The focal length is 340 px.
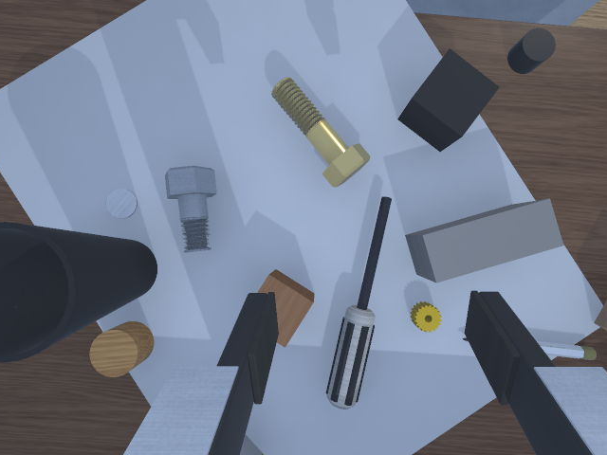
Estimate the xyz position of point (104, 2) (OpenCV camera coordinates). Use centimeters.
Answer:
(-15.4, -17.5, 28.0)

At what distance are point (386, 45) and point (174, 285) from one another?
9.82 inches

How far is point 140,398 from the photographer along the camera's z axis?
0.273 metres

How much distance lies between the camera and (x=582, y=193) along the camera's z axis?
257 millimetres

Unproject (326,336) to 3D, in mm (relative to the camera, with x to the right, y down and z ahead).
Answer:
(19, 85, 264)

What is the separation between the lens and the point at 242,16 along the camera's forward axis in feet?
0.895

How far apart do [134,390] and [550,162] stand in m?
0.371

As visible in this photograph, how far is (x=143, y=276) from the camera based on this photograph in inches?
9.74

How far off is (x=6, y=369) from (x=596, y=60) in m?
0.520

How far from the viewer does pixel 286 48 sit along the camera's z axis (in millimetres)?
271

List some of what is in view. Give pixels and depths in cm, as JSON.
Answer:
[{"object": "gear", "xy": [427, 321], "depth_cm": 24.9}, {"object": "block", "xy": [484, 240], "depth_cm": 21.4}, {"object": "cup", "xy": [27, 286], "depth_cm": 21.6}, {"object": "cube", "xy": [287, 303], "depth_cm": 23.1}, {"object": "screwdriver", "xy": [357, 329], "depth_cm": 24.1}, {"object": "bolt", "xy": [320, 134], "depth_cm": 24.3}]

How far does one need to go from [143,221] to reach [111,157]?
2.16 inches

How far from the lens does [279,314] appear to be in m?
0.231

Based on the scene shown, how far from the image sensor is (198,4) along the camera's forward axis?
275 millimetres

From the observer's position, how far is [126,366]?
0.248 m
